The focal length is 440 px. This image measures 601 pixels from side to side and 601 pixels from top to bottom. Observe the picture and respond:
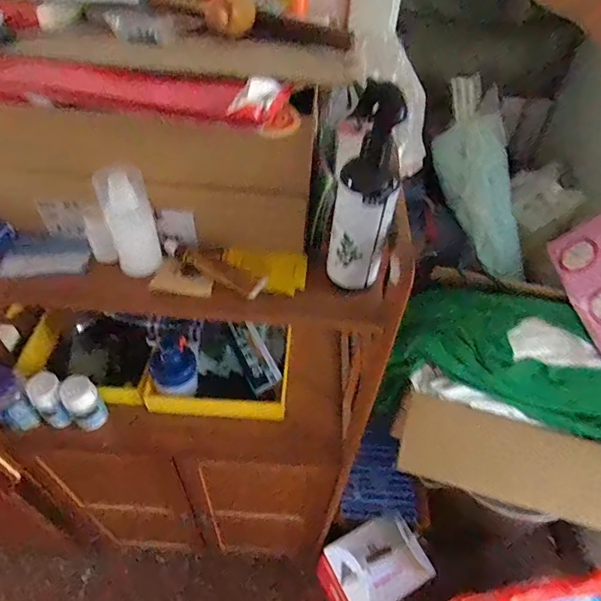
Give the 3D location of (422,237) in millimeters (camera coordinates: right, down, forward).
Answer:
(314, -162, 1150)

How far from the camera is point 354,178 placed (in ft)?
1.295

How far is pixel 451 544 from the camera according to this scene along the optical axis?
4.176 feet

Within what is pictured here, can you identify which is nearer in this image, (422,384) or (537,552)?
(422,384)

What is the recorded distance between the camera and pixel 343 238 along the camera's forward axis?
0.435m

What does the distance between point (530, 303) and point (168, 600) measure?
4.064 ft

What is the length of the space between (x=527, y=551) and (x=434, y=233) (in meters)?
0.883

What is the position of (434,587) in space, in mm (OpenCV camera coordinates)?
(383, 820, 1270)

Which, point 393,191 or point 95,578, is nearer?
point 393,191

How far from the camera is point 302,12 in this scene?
19.59 inches

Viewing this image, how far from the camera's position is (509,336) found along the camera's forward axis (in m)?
0.937

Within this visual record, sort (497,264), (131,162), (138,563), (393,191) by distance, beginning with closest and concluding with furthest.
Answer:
(393,191) → (131,162) → (497,264) → (138,563)

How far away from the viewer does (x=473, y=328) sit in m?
0.943

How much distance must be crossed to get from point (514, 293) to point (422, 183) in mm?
406

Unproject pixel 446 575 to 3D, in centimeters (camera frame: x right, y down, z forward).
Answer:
(41.8, 78.7, 127.2)

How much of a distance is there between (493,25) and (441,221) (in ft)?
1.623

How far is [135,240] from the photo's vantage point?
45.4cm

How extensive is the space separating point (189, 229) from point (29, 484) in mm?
708

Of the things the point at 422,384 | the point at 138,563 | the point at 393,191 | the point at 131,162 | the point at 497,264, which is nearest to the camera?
the point at 393,191

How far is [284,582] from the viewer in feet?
4.215

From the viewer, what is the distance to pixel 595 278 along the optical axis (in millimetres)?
935

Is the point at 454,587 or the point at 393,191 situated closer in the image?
the point at 393,191

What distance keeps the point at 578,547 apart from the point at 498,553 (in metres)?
0.210
